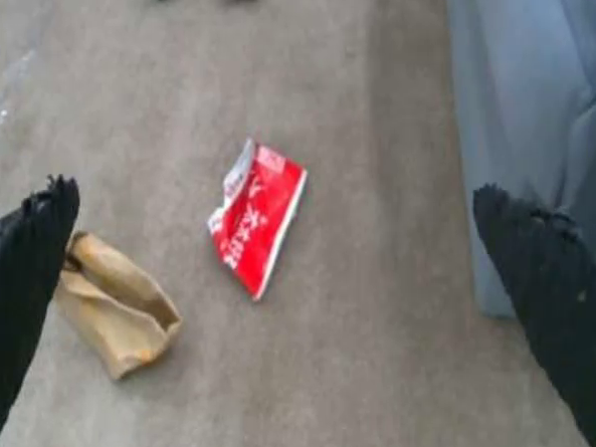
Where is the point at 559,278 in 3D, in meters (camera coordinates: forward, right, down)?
(0.103, 0.051, 0.008)

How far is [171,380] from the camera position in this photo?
0.542m

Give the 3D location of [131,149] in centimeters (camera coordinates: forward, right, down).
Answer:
(72.2, -25.5, -8.6)

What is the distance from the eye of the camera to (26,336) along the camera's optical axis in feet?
0.299

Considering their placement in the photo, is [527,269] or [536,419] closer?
[527,269]

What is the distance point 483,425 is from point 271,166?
33.5 cm

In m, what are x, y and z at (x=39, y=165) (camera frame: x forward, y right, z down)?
(0.708, -0.397, -0.067)

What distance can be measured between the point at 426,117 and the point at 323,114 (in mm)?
150

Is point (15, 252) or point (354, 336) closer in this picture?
point (15, 252)

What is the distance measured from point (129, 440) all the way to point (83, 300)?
0.135 metres

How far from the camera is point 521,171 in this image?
15.95 inches

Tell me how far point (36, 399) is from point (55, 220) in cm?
51.1

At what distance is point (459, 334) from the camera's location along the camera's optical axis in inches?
22.40

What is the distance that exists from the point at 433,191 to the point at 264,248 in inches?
9.27

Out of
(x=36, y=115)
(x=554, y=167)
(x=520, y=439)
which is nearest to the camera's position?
(x=554, y=167)

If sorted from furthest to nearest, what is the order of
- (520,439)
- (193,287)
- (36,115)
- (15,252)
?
(36,115) > (193,287) > (520,439) > (15,252)

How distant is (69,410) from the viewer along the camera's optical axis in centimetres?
52.3

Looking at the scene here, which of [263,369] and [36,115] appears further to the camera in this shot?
[36,115]

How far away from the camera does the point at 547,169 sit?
1.200ft

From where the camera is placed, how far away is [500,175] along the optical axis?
48.2 cm

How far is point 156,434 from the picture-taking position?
0.511 metres

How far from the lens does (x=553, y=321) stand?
105 millimetres

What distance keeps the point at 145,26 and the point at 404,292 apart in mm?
601
